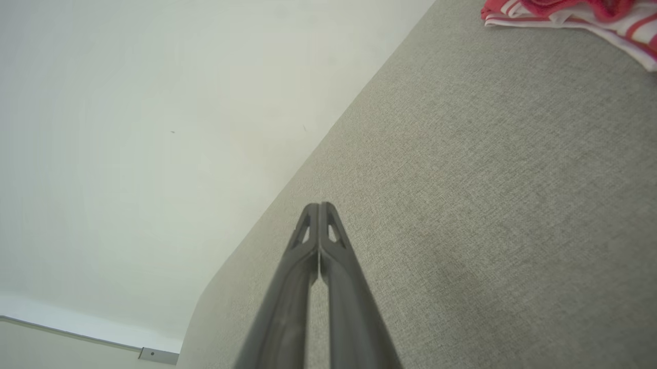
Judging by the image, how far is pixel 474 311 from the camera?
0.144 m

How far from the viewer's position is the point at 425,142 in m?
0.244

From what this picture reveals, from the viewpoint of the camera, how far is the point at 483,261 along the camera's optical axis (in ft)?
0.499

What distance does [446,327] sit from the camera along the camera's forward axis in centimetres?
15.2

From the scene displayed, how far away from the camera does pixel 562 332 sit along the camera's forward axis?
112mm

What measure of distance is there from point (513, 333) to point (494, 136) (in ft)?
0.436

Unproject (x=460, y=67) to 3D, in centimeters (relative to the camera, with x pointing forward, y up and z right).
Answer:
(26.1, 14.3, 13.8)

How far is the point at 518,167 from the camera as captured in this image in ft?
0.521

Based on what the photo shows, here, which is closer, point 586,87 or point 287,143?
point 586,87

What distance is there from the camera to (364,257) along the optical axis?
232 millimetres

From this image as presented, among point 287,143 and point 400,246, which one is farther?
point 287,143

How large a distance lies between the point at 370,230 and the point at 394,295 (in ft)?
0.231

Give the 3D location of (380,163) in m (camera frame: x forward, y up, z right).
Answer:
(0.292, 0.047, 0.059)

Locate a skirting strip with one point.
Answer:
(77, 334)

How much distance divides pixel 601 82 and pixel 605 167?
0.195 ft

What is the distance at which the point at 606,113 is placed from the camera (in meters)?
0.132

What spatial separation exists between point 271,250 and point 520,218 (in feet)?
1.084

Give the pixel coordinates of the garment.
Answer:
(565,13)

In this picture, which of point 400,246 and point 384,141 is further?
point 384,141
